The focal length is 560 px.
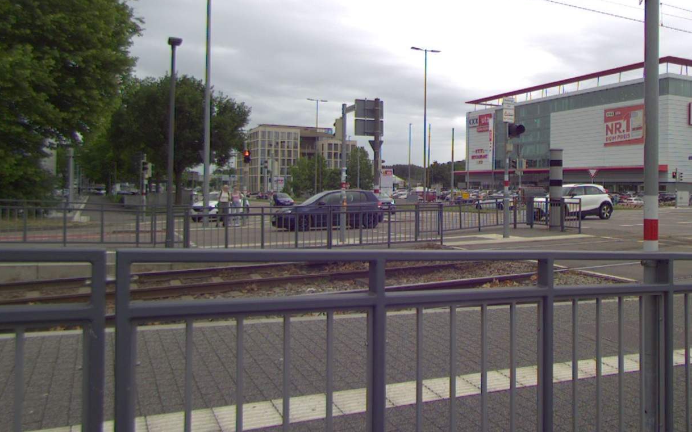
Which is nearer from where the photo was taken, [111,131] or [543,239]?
[543,239]

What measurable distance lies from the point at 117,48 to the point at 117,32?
878 millimetres

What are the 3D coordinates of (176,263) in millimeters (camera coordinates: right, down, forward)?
(-3029, 818, 10748)

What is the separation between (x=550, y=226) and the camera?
1660 cm

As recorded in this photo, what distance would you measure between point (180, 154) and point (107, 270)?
36979 mm

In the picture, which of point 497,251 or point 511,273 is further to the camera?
point 497,251

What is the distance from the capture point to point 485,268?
975cm

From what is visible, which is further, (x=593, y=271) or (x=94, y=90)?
(x=94, y=90)

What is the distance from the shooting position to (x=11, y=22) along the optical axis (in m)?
26.7

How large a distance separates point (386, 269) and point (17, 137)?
2715 centimetres

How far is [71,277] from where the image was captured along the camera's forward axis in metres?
9.36

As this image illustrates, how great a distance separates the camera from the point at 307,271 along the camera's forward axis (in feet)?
30.2

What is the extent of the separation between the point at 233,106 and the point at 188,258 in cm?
3973

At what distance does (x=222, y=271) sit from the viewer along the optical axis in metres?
10.1

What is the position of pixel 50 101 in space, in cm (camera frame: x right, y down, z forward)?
(-1265, -484, 2588)

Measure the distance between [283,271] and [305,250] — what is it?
1.76 meters

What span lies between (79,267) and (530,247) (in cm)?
839

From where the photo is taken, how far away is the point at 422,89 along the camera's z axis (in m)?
43.1

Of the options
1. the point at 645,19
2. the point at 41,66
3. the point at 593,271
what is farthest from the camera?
the point at 41,66

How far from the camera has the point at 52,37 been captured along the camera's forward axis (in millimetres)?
27353

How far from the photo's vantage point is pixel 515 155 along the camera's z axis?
3257 centimetres

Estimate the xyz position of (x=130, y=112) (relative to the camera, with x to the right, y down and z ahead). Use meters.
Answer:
(-17.13, -8.12, 47.35)

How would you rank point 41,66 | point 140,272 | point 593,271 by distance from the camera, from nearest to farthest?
point 593,271 → point 140,272 → point 41,66
